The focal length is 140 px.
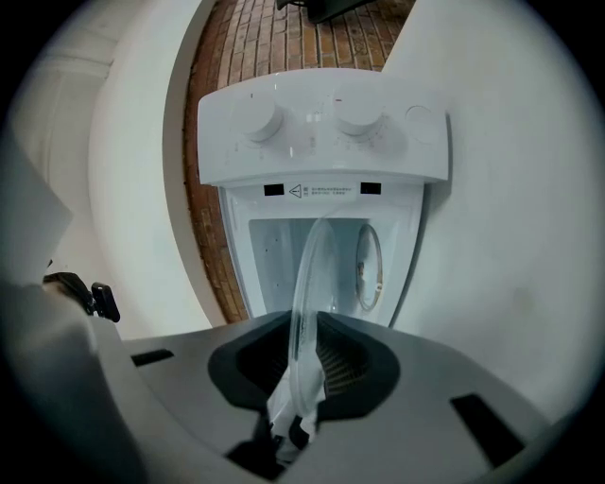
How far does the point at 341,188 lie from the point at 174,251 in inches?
26.22

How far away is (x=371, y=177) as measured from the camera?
0.14 meters

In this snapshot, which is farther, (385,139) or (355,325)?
(385,139)

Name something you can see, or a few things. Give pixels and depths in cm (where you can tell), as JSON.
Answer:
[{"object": "plate", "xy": [309, 283]}, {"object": "control panel", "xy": [321, 128], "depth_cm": 9.9}]

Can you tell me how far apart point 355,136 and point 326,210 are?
0.08m

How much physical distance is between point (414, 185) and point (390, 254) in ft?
0.31

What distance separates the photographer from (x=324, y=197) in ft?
0.49

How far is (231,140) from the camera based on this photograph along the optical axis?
0.11 m

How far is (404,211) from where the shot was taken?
149mm

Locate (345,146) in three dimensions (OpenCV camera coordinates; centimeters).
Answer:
(3.4, -8.0, 10.4)

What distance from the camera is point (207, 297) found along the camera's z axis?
24.68 inches

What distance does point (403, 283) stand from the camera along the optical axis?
184mm

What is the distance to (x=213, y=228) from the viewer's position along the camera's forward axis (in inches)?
22.09

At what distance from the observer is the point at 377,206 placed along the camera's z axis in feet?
0.49

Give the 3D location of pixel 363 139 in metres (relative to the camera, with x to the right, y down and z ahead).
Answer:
(0.050, -0.086, 0.100)

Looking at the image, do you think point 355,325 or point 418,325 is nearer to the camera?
point 355,325

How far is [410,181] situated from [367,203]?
5.8cm

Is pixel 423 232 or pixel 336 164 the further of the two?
pixel 423 232
